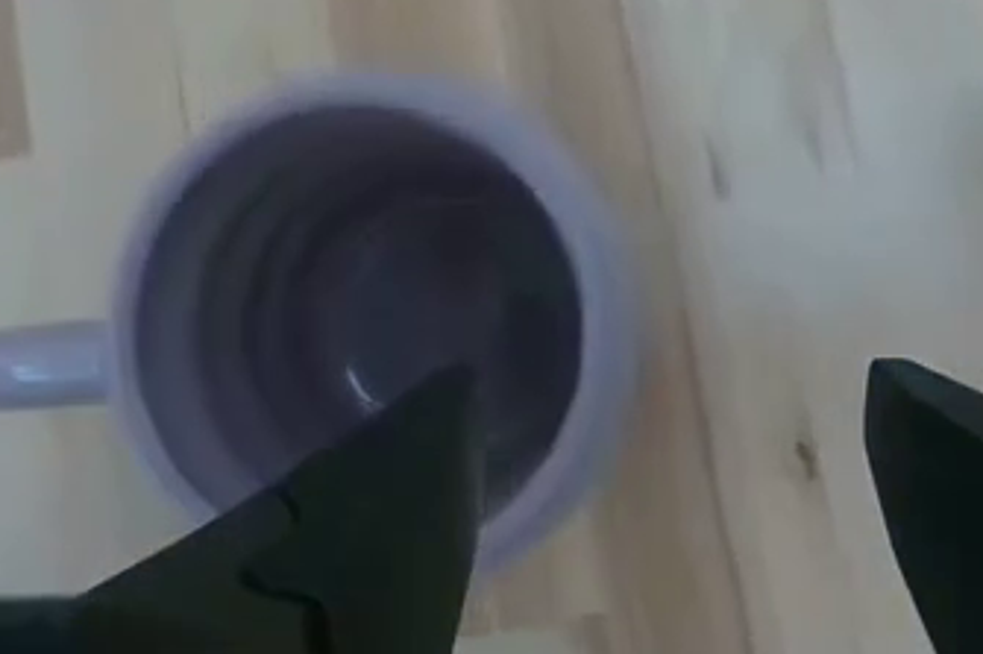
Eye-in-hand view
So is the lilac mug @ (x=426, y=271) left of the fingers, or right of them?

left

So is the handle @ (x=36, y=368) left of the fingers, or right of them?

left

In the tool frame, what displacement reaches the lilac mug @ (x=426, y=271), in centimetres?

left: 5.1, down: 3.8, forward: 12.6

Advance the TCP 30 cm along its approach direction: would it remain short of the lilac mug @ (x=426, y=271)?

No.

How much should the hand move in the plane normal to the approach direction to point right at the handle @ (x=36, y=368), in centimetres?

left: 10.2, down: 2.1

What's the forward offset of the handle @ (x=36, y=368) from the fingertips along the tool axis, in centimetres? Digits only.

4.4

